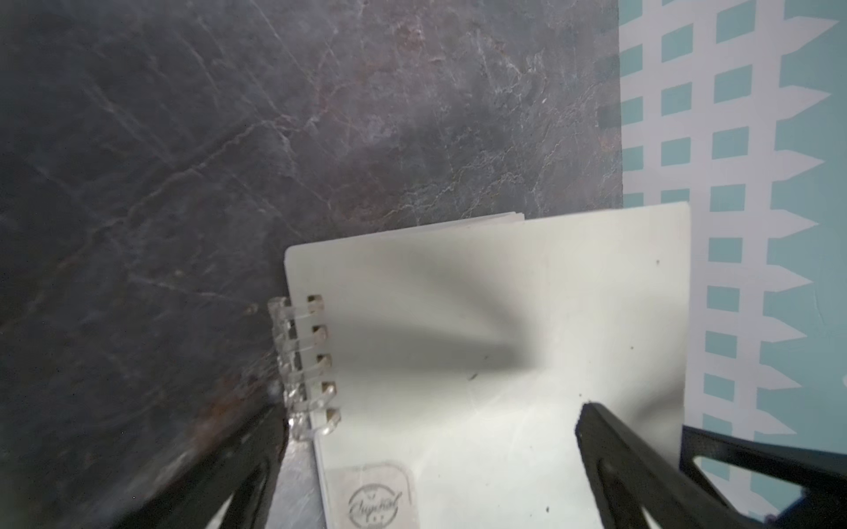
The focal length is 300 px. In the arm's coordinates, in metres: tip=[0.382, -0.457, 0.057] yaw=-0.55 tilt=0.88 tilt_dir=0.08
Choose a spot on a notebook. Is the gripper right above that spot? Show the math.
Notebook: pixel (451, 335)
Spot straight below the gripper: (395, 405)
Gap right in the picture ≈ 0.016 m
Gap up in the picture ≈ 0.024 m
Picture right, in the arm's axes = (cos(yaw), sin(yaw)) = (cos(-0.55), sin(-0.55)) = (0.853, -0.523)
Picture up, in the arm's axes = (-sin(yaw), cos(yaw)) = (0.523, 0.853)
Move = gap right * picture right + gap up * picture up = 0.016 * (0.853, -0.523) + 0.024 * (0.523, 0.853) = (0.026, 0.012) m
Target = tip + move = (0.382, -0.457) + (0.026, 0.012) = (0.408, -0.445) m
Length of the move = sqrt(0.026^2 + 0.012^2) = 0.029 m
Lined up (within 0.02 m)? 0.029 >= 0.02, so no
